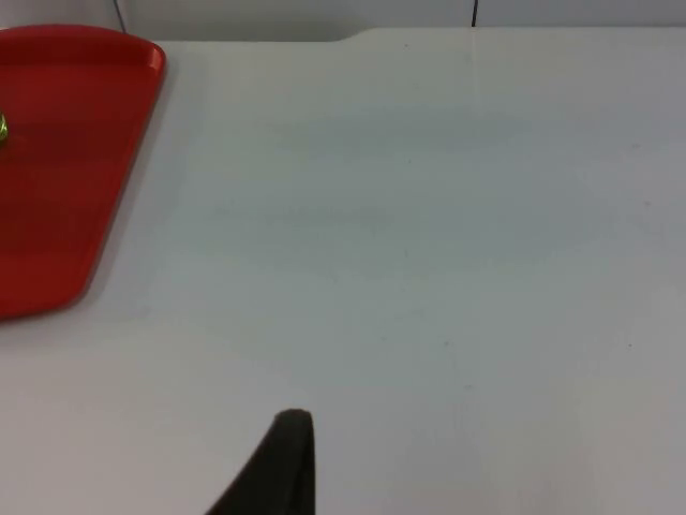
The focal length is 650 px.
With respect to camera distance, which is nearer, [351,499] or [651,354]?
[351,499]

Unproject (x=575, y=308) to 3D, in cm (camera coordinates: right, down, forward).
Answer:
(16.8, 2.3, 47.3)

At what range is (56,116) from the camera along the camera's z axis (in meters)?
0.644

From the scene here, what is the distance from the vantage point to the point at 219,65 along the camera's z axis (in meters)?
0.697

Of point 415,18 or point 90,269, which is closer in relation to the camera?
point 90,269

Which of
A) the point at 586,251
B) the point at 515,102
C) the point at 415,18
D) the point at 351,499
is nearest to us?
the point at 351,499

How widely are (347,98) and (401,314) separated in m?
0.272

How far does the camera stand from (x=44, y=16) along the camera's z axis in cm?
74.6

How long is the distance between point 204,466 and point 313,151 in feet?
1.007

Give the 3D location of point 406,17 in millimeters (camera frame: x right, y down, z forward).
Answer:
(72, -285, 725)

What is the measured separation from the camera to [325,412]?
428 mm

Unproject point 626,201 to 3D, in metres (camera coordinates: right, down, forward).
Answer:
(0.234, -0.062, 0.541)

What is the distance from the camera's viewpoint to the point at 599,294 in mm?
481

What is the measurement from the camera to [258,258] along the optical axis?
518 millimetres

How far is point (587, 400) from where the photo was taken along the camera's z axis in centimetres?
42.6

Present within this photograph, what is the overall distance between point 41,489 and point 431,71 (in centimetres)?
51.5

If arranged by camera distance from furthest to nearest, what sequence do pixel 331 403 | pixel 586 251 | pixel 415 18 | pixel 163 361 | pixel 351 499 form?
pixel 415 18 > pixel 586 251 > pixel 163 361 > pixel 331 403 > pixel 351 499

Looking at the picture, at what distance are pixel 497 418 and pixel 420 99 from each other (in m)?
0.349

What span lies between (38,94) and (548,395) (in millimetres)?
567

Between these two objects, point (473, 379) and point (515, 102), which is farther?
point (515, 102)

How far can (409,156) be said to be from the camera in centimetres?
58.9

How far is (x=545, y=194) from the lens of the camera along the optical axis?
0.550m

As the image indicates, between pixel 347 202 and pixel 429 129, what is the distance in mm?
122
